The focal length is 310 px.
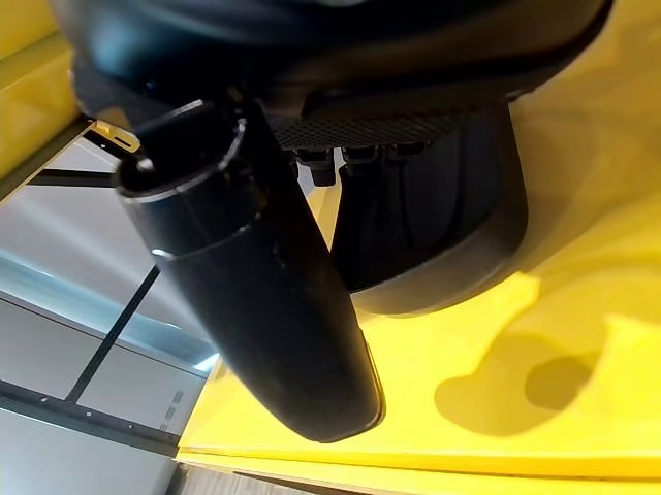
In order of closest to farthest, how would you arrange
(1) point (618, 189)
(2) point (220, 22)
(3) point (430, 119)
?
1. (2) point (220, 22)
2. (3) point (430, 119)
3. (1) point (618, 189)

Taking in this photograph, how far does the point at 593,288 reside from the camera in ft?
0.405

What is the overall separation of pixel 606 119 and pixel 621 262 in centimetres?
9.1

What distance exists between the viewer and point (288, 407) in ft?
0.237

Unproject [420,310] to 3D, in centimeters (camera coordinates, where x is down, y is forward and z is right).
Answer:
(3.2, 18.8, 5.5)

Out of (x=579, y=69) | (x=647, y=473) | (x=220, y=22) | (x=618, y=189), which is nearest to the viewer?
(x=220, y=22)

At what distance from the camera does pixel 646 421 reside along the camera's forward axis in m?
0.096

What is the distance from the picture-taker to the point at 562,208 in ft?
0.502

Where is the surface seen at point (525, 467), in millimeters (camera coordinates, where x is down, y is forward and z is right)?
(90, 132, 83)

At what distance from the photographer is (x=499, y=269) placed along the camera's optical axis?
0.528ft

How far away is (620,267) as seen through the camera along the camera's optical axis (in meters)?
0.119

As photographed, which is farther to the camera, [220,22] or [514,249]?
[514,249]

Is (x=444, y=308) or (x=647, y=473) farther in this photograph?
(x=444, y=308)

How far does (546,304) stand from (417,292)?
60 millimetres

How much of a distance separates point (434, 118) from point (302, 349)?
55 mm

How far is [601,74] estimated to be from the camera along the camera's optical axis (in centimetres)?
18.1

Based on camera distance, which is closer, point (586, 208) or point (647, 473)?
point (647, 473)

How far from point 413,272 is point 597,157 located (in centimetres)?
10.6

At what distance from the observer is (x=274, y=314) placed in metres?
0.058

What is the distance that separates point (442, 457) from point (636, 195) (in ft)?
0.484

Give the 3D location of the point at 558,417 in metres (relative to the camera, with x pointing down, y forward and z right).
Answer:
(0.069, 0.133, 0.098)

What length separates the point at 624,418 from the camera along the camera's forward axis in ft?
0.357

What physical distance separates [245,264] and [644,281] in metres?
0.139
